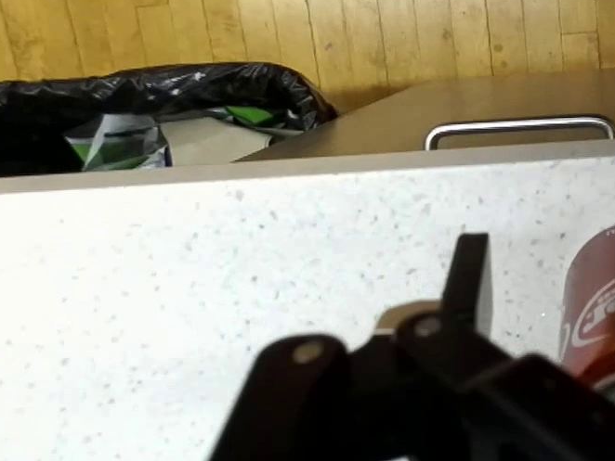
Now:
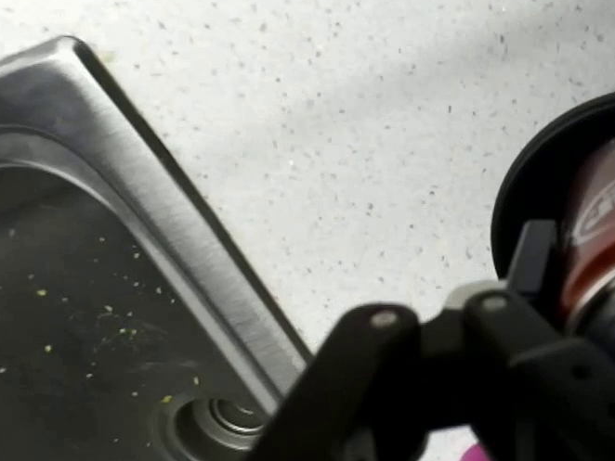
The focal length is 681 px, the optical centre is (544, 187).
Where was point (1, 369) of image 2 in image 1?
out of view
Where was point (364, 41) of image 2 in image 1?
[124, 399]
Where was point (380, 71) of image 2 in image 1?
[132, 429]
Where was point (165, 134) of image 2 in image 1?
out of view
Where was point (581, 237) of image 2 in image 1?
moved
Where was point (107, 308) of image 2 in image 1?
out of view
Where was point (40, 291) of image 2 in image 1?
out of view
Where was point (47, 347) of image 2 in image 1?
out of view
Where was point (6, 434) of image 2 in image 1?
out of view
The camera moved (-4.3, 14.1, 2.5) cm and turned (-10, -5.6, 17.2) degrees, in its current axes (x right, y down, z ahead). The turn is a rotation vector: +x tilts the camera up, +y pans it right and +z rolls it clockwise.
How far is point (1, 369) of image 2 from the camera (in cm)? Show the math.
In image 1: out of view, so can't triangulate
Estimated depth ≈ 37.7 cm
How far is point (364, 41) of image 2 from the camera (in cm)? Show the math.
In image 1: (124, 399)
Lens distortion: small
Corrected for the turn = (124, 399) rotated by (10, 5.6, -17.2) degrees = (283, 362)
Shift in y = 362 - 41 = 321 px
Pixels from centre = 362 - 187 = 175 px
Depth = (focal length · move down - pixels from centre · move ahead) / shift = (681 · 14.1 - 175 · 2.5) / 321 = (9602.1 - 437.5) / 321 = 9164.6 / 321 = 28.6 cm
